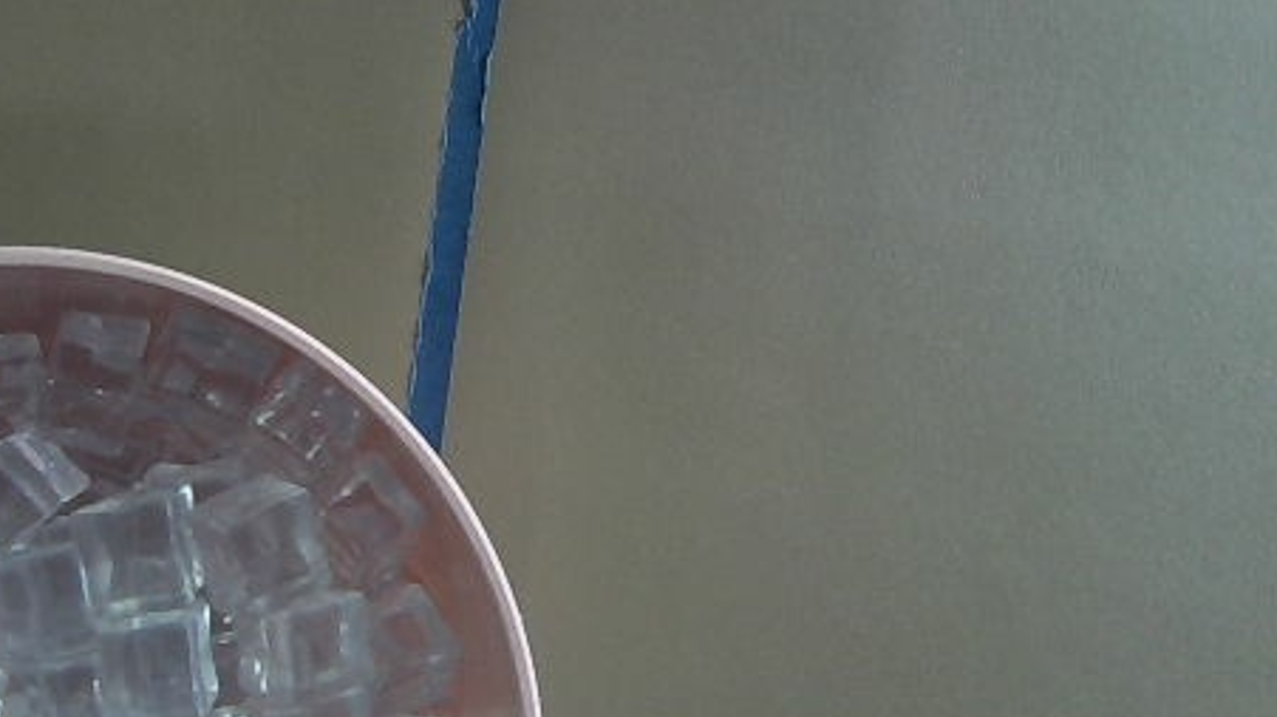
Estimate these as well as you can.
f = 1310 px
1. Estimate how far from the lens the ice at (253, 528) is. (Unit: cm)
approximately 28.3 centimeters
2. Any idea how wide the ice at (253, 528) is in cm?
approximately 2.6 centimeters
